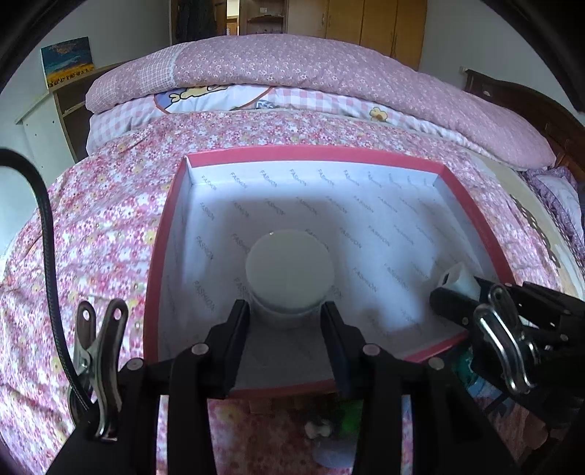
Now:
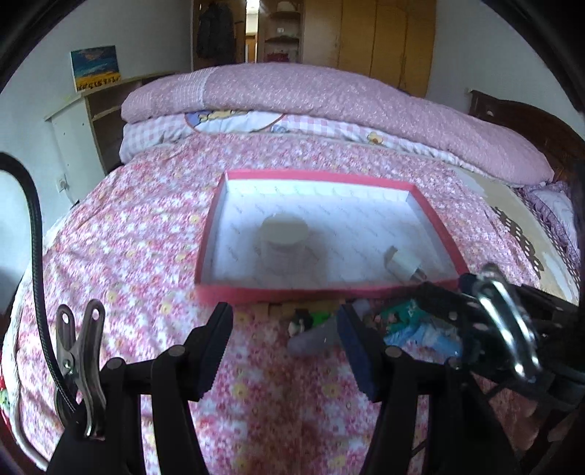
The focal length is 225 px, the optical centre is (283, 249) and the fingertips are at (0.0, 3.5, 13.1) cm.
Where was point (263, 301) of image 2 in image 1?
[263, 395]
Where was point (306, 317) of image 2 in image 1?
[333, 416]
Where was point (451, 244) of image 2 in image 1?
[496, 249]
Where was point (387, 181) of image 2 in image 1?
[412, 160]
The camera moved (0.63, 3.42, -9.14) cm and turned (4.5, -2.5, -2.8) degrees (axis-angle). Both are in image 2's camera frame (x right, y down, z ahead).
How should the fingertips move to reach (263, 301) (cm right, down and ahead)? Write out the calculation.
In image 1: (263, 395)
Lens distortion: too large to triangulate
Depth ≈ 17.7 cm
Right of the camera = (x − centre x) × depth / focal length = (263 − 283) × 17.7 / 225 = -1.6 cm
Down from the camera = (y − centre y) × depth / focal length = (301 − 249) × 17.7 / 225 = 4.1 cm
Offset = (right, down, depth) − fingertips = (-1.6, 4.1, 17.7) − (0.0, 3.5, 13.1) = (-1.6, 0.6, 4.6) cm
Is that point where the fingertips would close? no
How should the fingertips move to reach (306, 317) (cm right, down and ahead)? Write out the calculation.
In image 1: (333, 416)
Lens distortion: too large to triangulate
Depth ≈ 16.0 cm
Right of the camera ≈ 1.7 cm
Down from the camera ≈ 5.0 cm
Offset = (right, down, depth) − fingertips = (1.7, 5.0, 16.0) − (0.0, 3.5, 13.1) = (1.7, 1.5, 2.9) cm
Is that point where the fingertips would close? no
